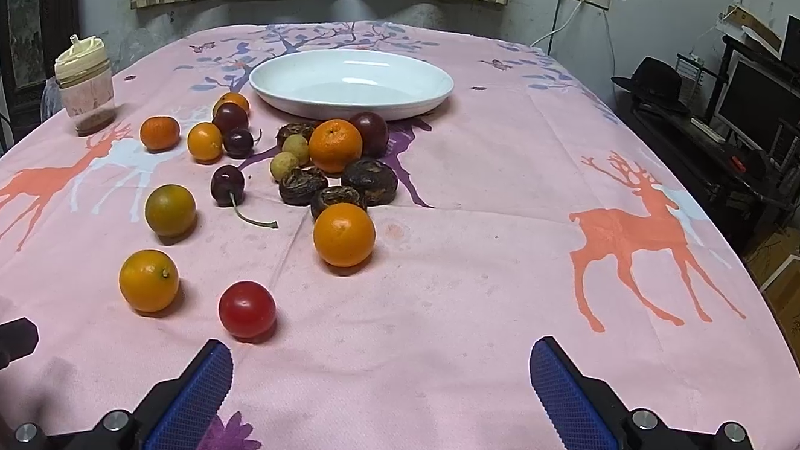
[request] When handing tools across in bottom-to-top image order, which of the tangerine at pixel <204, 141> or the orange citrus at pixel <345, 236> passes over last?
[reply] the tangerine
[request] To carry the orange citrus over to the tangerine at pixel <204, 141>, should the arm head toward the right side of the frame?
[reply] no
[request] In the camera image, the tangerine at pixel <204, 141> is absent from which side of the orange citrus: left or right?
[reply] right
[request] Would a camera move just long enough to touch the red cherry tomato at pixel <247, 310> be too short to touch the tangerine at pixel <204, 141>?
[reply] yes
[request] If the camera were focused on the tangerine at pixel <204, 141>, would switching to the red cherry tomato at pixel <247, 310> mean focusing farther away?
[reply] no
